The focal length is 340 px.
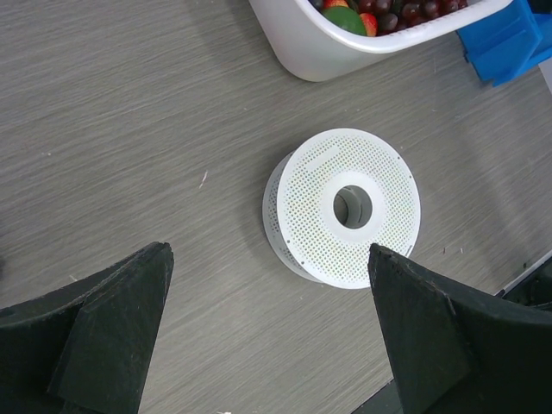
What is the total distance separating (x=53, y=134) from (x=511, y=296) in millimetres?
713

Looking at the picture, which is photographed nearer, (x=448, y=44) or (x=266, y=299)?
(x=266, y=299)

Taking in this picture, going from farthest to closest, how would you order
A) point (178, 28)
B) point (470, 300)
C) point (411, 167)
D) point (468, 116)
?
point (468, 116) > point (411, 167) > point (178, 28) > point (470, 300)

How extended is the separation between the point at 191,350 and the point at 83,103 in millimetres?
322

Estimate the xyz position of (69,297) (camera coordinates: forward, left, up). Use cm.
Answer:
(8.6, 5.3, -2.3)

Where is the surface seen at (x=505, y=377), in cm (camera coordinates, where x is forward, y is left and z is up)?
(6.3, -4.3, -3.2)

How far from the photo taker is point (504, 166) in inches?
23.26

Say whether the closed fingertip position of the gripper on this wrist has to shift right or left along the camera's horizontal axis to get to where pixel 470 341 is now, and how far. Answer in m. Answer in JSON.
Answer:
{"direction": "right", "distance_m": 0.045}

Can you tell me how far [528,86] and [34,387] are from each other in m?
0.811

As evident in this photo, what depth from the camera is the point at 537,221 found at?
0.602 meters

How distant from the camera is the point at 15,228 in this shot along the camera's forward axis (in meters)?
0.365

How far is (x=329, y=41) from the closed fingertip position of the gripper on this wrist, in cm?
28.9

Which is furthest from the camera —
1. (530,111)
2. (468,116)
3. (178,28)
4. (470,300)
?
(530,111)

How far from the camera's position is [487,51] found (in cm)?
55.3

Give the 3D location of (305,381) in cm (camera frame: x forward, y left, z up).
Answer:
(44.6, -3.8, -22.9)

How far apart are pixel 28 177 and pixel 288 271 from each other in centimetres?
32.6

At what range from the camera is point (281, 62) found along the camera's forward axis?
46.6cm

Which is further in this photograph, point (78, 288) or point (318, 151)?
point (318, 151)

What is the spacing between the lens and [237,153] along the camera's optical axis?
0.448 meters

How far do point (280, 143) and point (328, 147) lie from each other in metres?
0.079

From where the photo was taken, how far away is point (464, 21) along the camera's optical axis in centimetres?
39.0

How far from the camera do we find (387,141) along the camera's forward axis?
52.1 cm

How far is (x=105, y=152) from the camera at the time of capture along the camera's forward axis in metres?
0.400

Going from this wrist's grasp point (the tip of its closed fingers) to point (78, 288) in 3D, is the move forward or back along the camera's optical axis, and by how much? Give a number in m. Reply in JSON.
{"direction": "back", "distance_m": 0.057}

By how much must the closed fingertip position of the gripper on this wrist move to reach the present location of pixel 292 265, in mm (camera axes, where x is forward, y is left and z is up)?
(290, -24, -55)

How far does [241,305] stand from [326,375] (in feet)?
0.505

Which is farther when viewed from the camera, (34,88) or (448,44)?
(448,44)
